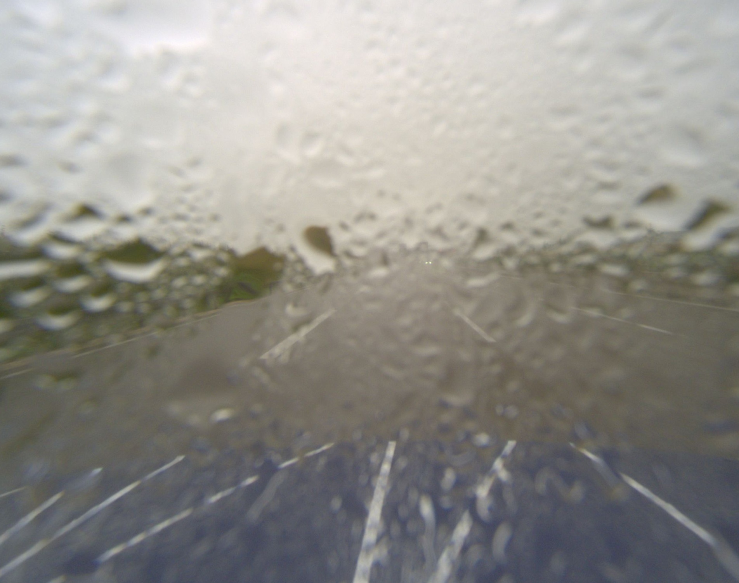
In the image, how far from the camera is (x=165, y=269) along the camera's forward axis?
62.6ft

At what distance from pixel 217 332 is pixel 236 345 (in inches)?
78.5

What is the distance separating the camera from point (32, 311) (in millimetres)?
11488

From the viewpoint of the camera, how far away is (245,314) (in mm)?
12595

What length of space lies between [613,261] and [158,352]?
734 inches

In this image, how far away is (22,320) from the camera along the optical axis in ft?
36.0

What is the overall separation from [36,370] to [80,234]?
14.8m

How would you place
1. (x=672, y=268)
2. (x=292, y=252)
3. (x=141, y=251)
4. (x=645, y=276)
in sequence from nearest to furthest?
1. (x=672, y=268)
2. (x=645, y=276)
3. (x=141, y=251)
4. (x=292, y=252)

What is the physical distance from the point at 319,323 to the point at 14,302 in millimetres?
9311

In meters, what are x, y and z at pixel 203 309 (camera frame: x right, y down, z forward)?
(-7.76, 0.79, 17.51)

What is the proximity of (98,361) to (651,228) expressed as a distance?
199 ft

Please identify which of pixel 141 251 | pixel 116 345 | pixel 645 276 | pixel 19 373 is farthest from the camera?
pixel 141 251

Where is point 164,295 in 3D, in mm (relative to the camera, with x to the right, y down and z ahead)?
(-9307, 125, 16990)

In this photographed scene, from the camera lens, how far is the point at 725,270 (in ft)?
35.1

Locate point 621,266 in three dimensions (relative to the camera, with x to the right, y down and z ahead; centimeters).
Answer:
(1222, -120, 1616)

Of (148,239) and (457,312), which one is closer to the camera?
(457,312)

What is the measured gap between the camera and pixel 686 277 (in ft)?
38.4

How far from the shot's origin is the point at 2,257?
12.8m

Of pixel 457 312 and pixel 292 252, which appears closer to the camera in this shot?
pixel 457 312

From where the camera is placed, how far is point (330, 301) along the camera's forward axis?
606 inches

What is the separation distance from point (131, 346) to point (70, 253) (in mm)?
10846

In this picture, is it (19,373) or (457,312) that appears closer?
(19,373)

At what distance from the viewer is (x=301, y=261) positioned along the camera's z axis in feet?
148
